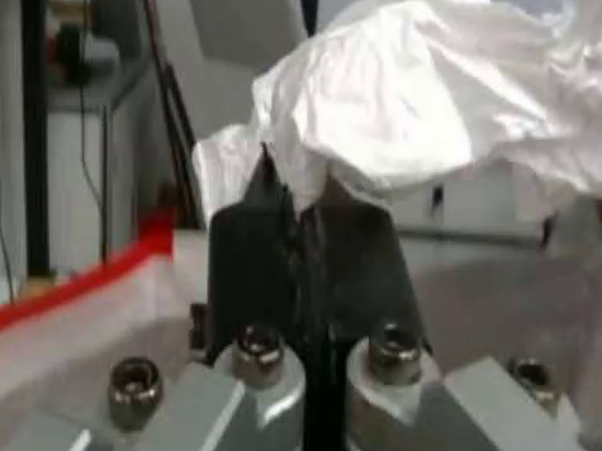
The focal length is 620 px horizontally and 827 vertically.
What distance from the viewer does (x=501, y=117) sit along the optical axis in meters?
0.133

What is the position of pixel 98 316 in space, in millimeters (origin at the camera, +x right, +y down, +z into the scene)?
(-81, 27, 242)

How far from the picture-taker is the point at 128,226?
2242 mm

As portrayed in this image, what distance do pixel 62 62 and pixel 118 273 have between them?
6.001 feet

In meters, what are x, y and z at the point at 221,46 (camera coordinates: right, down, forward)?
(-0.240, -0.402, 1.811)

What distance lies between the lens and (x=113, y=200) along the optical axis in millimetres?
1961

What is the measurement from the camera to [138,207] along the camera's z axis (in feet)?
8.275

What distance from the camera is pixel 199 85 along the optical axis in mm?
2774

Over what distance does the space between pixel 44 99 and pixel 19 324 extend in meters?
1.168

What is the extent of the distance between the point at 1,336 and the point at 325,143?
149 mm

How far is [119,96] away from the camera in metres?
1.954

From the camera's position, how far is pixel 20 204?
1.319 metres

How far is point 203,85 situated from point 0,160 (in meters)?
1.629

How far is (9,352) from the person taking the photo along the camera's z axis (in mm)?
217

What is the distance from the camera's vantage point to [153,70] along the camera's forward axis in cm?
263.1

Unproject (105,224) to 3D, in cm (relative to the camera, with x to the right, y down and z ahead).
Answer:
(-60.0, -0.2, 184.6)
